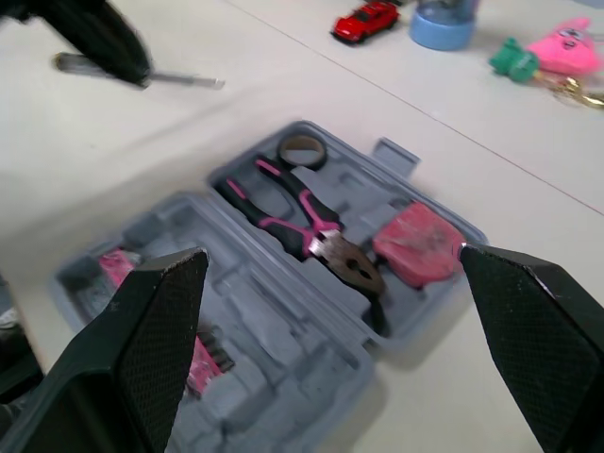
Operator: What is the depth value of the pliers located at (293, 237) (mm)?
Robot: The pliers located at (293, 237) appears at a camera distance of 273 mm.
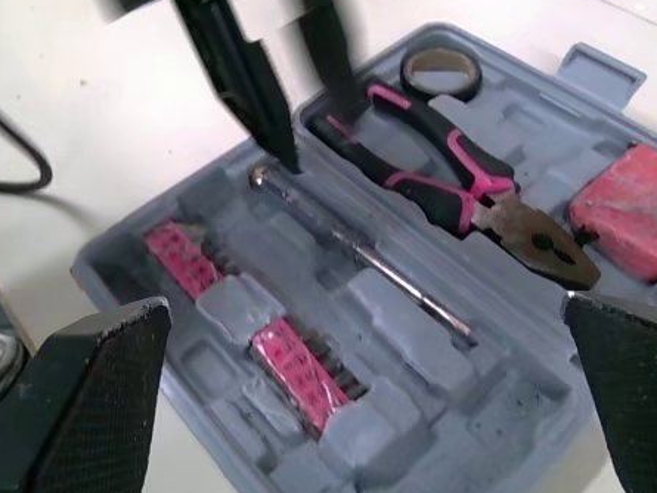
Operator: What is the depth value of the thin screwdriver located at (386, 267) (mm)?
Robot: The thin screwdriver located at (386, 267) appears at a camera distance of 254 mm.
